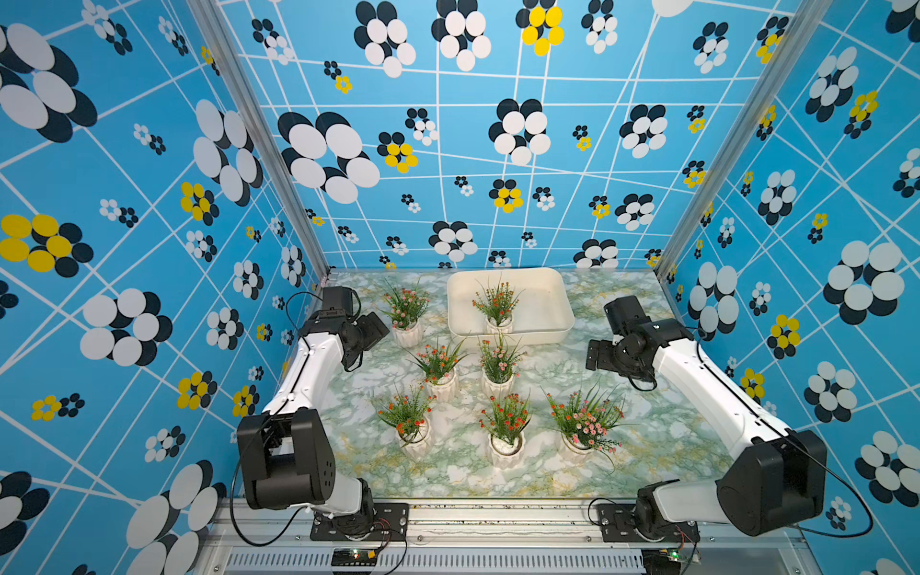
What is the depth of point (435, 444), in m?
0.860
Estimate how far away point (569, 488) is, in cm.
79.9
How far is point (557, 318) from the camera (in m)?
1.101
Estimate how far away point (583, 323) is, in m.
1.089
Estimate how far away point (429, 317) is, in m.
1.106
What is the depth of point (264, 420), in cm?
44.0
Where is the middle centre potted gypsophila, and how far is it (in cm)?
(499, 359), 86.2 cm
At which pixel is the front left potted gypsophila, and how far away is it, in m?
(409, 415), 0.788 m
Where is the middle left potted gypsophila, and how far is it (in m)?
(439, 363), 0.849 m
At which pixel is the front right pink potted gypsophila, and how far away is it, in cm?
(587, 423), 73.4 cm
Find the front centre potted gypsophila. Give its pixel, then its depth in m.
(507, 421), 0.740 m
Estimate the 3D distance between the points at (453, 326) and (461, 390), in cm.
20.9
